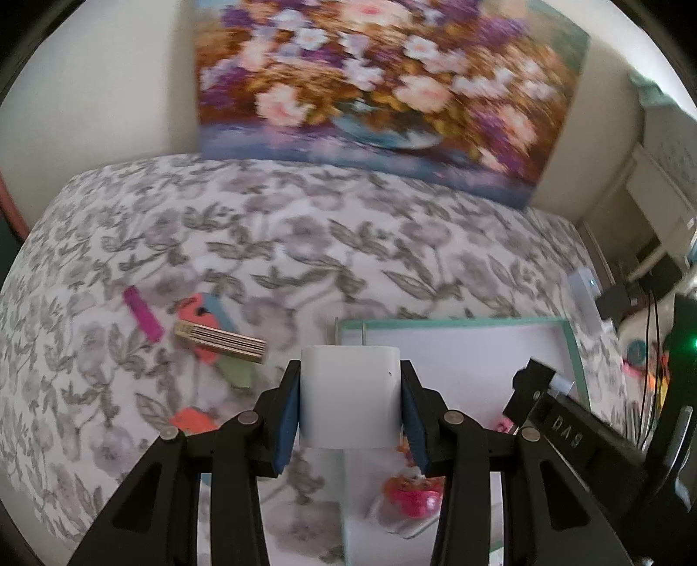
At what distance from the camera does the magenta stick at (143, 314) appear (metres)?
Approx. 0.226 m
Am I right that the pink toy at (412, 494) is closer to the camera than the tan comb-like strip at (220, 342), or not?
Yes
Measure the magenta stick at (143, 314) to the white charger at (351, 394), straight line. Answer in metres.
Approx. 0.256 m
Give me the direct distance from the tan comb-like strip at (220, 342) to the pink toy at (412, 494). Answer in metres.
Approx. 0.181 m
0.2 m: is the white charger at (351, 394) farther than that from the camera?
No
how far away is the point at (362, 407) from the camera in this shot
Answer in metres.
Approx. 0.096 m
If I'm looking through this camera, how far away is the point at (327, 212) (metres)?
Approx. 0.330 m
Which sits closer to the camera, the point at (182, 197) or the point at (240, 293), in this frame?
The point at (240, 293)
